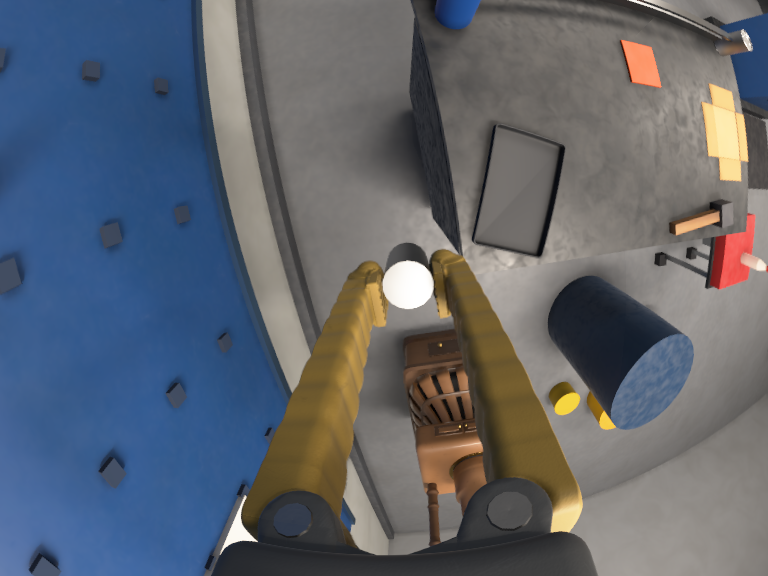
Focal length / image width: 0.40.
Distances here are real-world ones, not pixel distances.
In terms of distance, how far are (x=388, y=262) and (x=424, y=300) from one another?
4.2cm

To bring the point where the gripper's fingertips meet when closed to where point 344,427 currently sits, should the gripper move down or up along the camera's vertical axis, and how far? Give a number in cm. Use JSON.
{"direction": "down", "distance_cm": 5.3}

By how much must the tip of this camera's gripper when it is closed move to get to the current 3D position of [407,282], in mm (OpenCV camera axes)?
(-2, 0, -18)

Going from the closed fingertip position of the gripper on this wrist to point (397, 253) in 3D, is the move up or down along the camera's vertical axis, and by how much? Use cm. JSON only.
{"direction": "up", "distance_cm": 2.3}

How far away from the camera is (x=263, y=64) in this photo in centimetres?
116.0

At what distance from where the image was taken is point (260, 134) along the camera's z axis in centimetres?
121.1

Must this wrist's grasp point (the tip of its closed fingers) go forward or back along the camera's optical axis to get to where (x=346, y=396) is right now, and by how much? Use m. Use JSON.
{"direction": "back", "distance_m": 0.119}

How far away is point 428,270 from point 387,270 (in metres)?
0.029

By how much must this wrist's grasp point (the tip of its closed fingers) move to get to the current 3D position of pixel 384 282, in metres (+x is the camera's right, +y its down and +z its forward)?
(-0.018, 0.000, -0.016)

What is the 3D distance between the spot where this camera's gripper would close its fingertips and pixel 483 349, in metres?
0.129

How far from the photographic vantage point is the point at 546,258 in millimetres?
540

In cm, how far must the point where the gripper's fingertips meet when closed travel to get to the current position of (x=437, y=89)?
40.7

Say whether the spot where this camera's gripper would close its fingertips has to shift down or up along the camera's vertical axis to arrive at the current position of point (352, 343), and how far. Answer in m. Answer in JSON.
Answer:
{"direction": "down", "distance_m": 0.029}

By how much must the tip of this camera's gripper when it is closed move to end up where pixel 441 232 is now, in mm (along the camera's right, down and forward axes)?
(252, -257, 1185)

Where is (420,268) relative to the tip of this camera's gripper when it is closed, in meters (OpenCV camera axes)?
(0.006, -0.010, -0.022)

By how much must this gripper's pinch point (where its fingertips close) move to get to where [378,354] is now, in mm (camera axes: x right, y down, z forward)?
(-49, 370, 1437)

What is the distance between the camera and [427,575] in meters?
0.032

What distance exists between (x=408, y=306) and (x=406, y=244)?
0.204 ft

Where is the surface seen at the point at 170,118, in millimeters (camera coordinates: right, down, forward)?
(-559, -444, 584)

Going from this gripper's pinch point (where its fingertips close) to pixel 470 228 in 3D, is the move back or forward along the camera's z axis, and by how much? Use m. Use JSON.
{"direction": "forward", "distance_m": 0.299}
